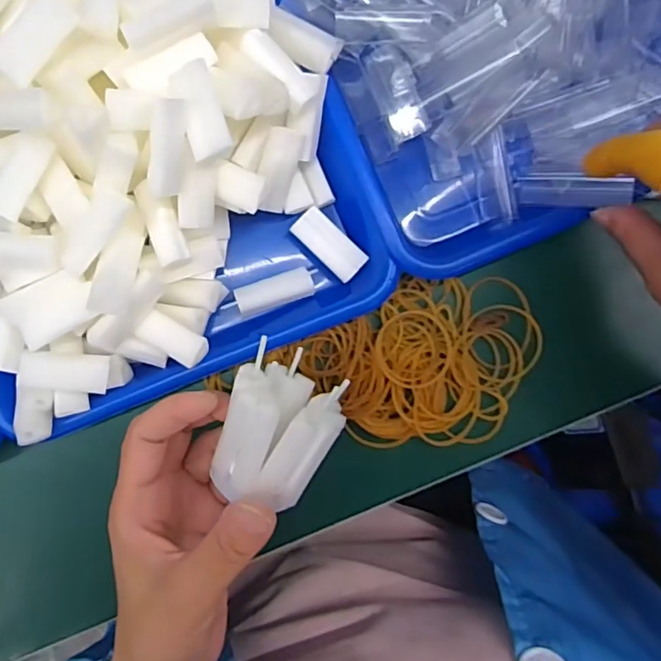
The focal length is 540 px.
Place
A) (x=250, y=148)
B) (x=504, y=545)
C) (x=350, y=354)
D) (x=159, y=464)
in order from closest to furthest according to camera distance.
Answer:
(x=159, y=464) → (x=250, y=148) → (x=350, y=354) → (x=504, y=545)

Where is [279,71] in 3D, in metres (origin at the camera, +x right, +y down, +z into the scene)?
(-0.028, -0.131, 0.262)

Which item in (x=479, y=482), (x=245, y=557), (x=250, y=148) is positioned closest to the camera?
(x=245, y=557)

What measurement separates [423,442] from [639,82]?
0.233 meters

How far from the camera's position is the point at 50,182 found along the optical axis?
24.7 centimetres

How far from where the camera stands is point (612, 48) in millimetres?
311

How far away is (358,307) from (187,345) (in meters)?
0.101

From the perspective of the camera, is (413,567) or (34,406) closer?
(34,406)

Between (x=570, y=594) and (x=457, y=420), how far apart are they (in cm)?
11.6

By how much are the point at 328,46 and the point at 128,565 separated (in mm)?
281

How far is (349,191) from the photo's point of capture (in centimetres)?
31.6

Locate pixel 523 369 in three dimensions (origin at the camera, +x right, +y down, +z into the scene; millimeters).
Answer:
(108, 20, 348)

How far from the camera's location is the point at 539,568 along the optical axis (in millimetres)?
374

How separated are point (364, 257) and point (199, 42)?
147 mm

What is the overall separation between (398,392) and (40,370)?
0.197m

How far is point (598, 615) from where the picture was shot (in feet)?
1.096

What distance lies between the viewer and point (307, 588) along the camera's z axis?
0.374m

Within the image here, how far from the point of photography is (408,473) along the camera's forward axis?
1.107 feet

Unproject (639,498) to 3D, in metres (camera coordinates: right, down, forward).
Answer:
(0.268, 0.147, 0.565)

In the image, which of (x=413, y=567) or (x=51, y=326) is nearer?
(x=51, y=326)

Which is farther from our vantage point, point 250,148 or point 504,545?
point 504,545

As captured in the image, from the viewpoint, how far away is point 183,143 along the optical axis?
24.3 cm

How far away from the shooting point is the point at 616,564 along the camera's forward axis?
406mm
